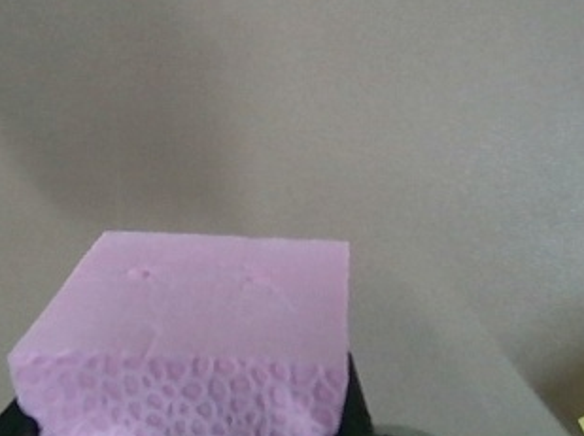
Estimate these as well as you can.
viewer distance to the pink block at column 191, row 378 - 126 mm
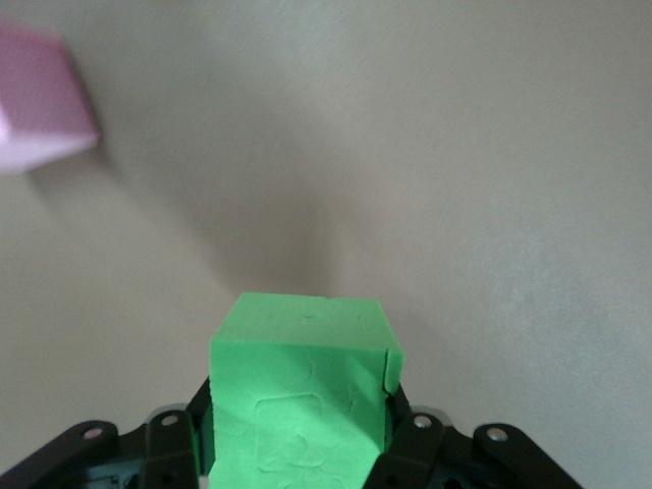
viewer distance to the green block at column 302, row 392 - 122 mm
